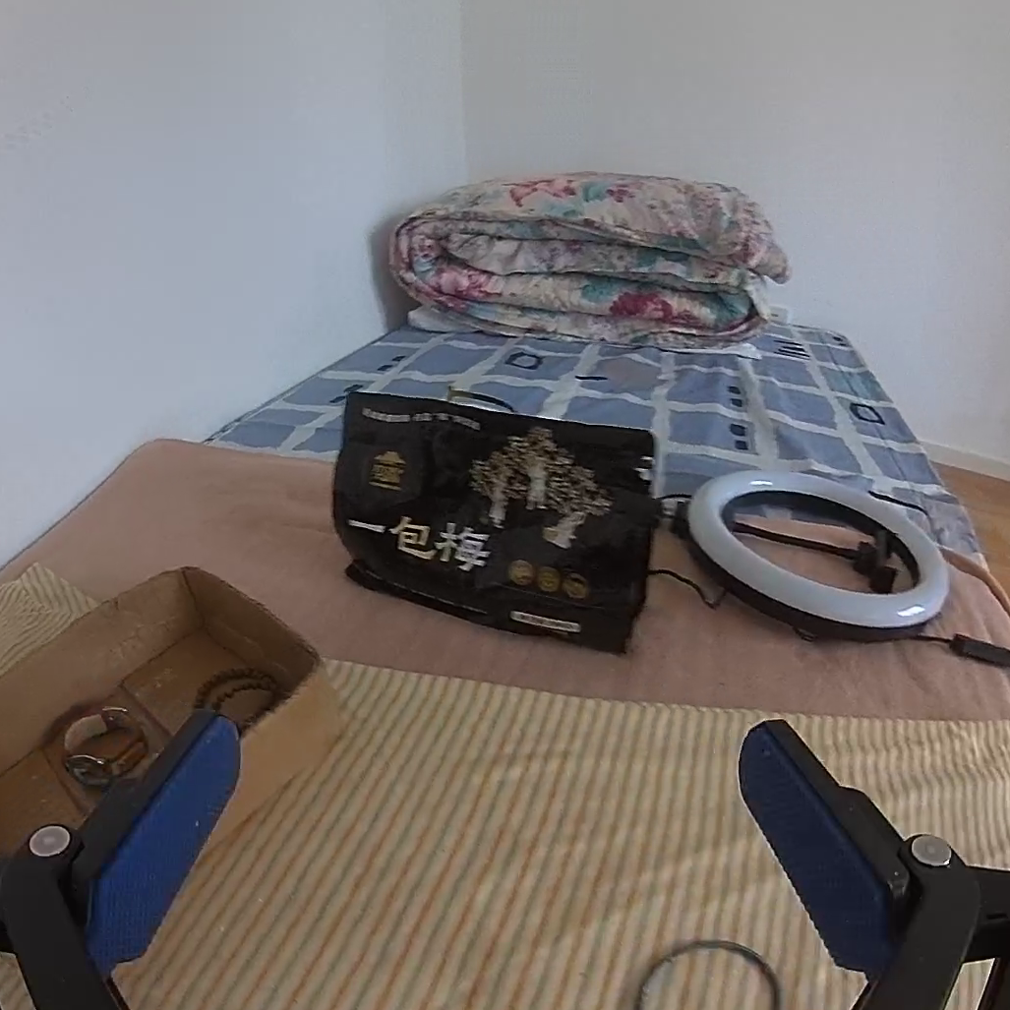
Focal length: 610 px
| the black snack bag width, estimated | 5.9 in |
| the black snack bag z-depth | 15.9 in |
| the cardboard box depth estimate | 15.1 in |
